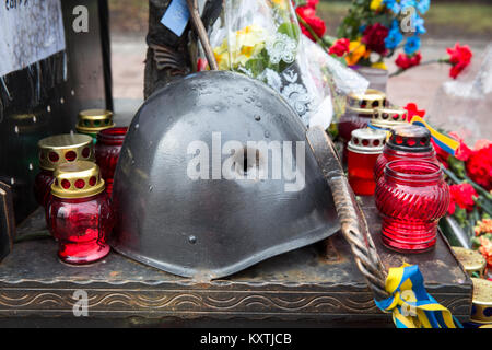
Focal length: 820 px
How big is the red votive candle flame holder at pixel column 80, row 213 along its longest side?
[A] 118 mm
[B] 45 mm
[C] 73 mm
-> A
Determine whether the braided rope at pixel column 350, row 212 is narrower than 50 mm.
[A] Yes
[B] No
-> A
Who's farther from the camera here, the gold candle lid at pixel column 65, row 150 or the blue and yellow ribbon at pixel column 413, row 301?
[A] the blue and yellow ribbon
[B] the gold candle lid
-> B
So how long's the gold candle lid at pixel column 65, row 150?
[A] 125 mm
[B] 39 mm
[C] 70 mm
-> C
would the military helmet at pixel column 218, row 178 be more than 600 mm across
[A] Yes
[B] No
-> B
Do you know how wide the red votive candle flame holder at pixel column 80, row 213 is?
[A] 590 mm
[B] 294 mm
[C] 73 mm
[D] 147 mm
-> C
